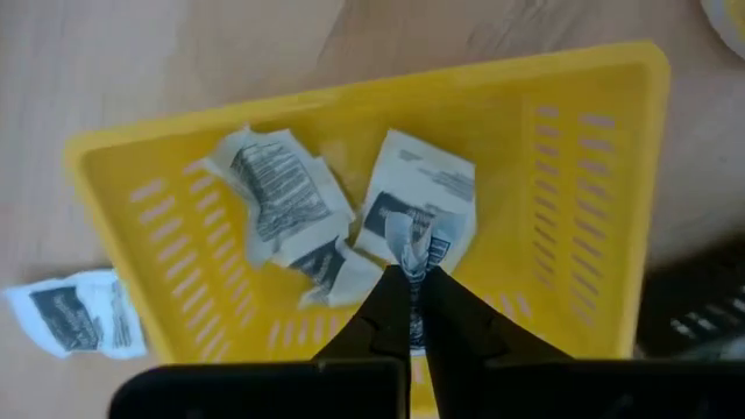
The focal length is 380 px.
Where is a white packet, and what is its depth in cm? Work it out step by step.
Location: (420, 187)
Opposite edges: (368, 188), (475, 224)
Size in the image = √((475 − 368)² + (224 − 188)²) = 113 px
Physical size ≈ 4.5 cm
Distance from the camera = focal length × physical size ÷ size in the image = 380 × 4.5 ÷ 113 = 15.1 cm
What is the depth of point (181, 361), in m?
0.124
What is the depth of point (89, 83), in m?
0.139
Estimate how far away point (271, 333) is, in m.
0.171
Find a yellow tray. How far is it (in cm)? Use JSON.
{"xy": [552, 116], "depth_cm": 12.9}
